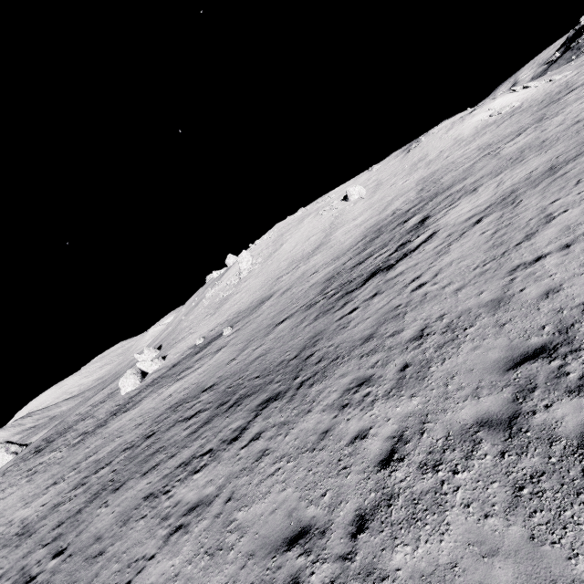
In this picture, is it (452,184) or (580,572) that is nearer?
(580,572)

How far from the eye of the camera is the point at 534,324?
6.56m

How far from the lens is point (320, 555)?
195 inches

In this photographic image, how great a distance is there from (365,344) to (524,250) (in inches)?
236

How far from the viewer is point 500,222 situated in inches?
500

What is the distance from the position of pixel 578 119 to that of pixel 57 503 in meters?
40.2

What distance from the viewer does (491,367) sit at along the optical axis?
6.24 metres

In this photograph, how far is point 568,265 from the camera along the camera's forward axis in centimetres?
764

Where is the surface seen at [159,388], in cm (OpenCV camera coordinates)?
(-1257, 912, 2766)

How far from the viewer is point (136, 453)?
50.4ft

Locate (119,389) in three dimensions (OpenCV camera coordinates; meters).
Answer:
(-25.46, 14.31, 43.00)

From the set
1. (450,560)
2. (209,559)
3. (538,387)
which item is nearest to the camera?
(450,560)

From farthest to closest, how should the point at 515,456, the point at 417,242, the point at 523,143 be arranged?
the point at 523,143 > the point at 417,242 > the point at 515,456

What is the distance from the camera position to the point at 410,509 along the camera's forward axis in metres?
4.72

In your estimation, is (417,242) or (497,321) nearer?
(497,321)

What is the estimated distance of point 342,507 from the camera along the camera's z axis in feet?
17.9

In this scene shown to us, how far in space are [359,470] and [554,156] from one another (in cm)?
2006

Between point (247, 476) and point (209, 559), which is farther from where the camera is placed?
point (247, 476)

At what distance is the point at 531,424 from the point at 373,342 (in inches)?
220

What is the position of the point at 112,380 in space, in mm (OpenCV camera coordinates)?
(-40989, 20129, 66750)

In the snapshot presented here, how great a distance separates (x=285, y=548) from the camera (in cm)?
545

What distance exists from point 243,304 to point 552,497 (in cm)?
3768

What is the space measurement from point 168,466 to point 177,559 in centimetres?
520
